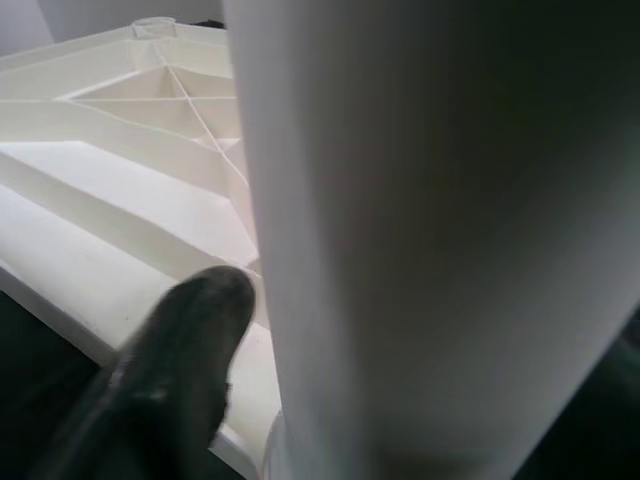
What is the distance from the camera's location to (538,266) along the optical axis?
0.05 m

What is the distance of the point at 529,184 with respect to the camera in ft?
0.14

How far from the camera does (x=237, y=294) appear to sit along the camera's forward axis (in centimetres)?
7.6

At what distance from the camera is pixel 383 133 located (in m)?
0.04

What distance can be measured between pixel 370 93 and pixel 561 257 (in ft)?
0.09

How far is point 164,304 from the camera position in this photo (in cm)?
7.3

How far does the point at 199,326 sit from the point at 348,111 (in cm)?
4.4

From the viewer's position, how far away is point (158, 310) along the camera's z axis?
0.232 ft

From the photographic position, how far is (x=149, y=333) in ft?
0.21

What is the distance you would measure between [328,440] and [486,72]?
0.06 meters

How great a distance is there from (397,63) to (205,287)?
5.6cm

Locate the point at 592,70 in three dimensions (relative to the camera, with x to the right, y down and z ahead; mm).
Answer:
(24, -14, 35)

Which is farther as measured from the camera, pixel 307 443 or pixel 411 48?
pixel 307 443

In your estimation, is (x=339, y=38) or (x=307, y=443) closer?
(x=339, y=38)

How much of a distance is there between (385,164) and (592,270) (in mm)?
26

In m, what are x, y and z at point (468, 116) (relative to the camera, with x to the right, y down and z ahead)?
(0.014, -0.011, 0.038)

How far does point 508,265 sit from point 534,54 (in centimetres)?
2.2

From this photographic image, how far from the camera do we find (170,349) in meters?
0.06

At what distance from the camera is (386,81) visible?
0.04m

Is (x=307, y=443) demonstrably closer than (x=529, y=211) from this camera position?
No

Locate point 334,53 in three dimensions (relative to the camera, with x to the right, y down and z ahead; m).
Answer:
(0.002, -0.020, 0.046)
